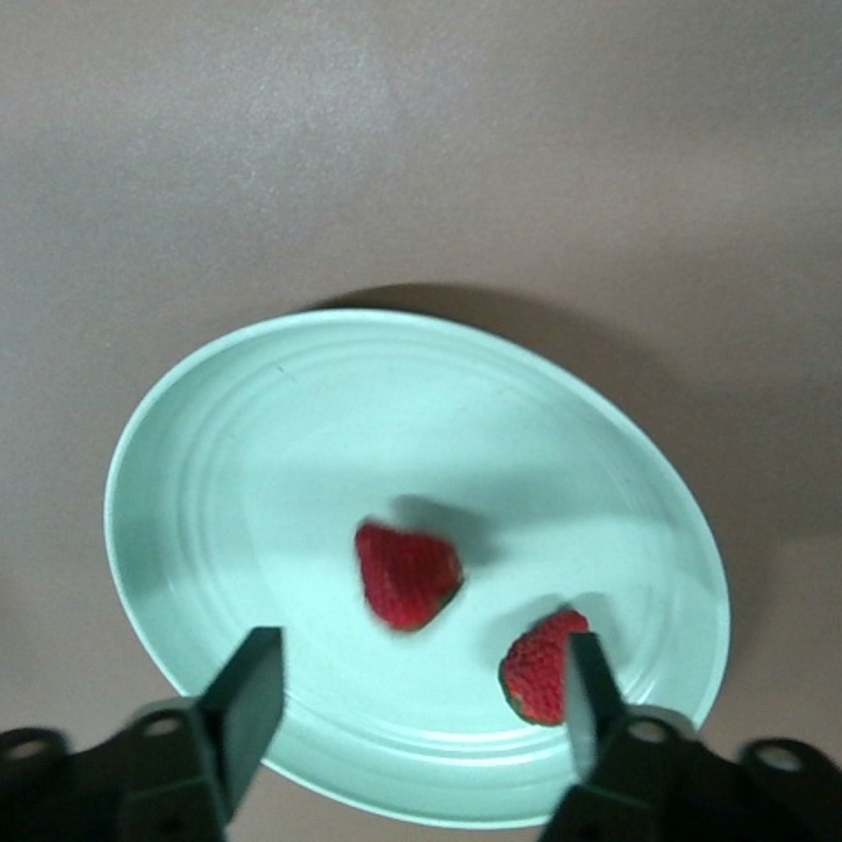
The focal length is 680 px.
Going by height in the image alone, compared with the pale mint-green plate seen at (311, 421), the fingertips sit lower.
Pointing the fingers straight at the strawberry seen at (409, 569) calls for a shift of 7 millimetres to the left and 15 millimetres up.
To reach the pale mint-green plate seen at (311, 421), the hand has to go left.
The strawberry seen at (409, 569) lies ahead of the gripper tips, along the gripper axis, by 45 millimetres.
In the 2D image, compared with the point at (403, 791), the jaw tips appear higher.
